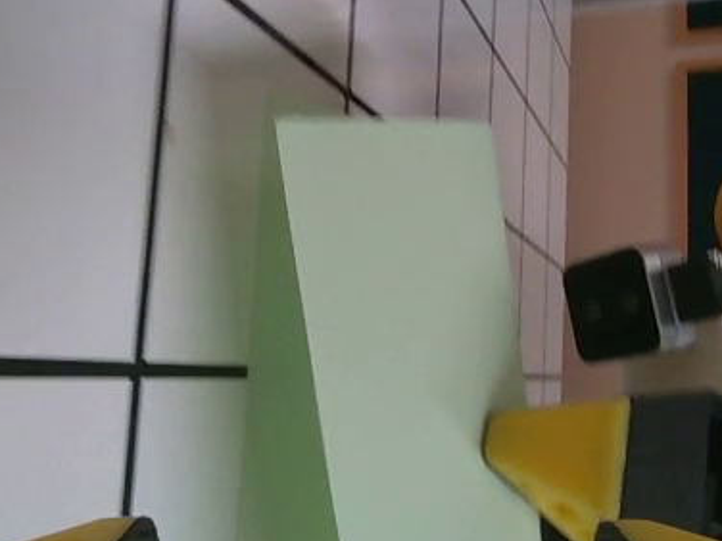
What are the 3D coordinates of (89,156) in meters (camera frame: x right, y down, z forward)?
(-0.056, -0.024, 0.158)

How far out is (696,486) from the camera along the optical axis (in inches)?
8.36

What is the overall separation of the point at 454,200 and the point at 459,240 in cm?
1.2

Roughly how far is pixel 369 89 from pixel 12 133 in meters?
0.171

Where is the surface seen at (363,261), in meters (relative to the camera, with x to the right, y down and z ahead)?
(0.001, -0.002, 0.193)

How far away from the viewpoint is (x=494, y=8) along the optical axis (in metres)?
0.471

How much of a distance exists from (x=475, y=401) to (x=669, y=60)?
0.691 m

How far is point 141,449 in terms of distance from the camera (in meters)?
0.173

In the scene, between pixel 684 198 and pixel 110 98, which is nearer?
pixel 110 98

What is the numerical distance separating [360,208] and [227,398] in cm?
6.3

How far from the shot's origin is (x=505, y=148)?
19.73 inches

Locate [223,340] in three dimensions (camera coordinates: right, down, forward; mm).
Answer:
(-37, 19, 203)

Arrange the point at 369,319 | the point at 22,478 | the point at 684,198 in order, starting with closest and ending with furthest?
1. the point at 22,478
2. the point at 369,319
3. the point at 684,198

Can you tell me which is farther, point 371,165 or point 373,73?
point 373,73

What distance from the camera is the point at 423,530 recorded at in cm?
19.6

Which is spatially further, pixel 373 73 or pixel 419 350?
pixel 373 73

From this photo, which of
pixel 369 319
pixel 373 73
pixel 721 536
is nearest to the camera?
pixel 369 319

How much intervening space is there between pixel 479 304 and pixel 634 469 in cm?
6.2

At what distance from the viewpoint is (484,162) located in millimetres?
231

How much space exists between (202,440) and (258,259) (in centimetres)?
5.4

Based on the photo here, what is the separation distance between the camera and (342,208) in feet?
0.624

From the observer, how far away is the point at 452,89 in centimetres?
39.1

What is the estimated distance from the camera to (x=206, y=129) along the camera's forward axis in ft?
0.641
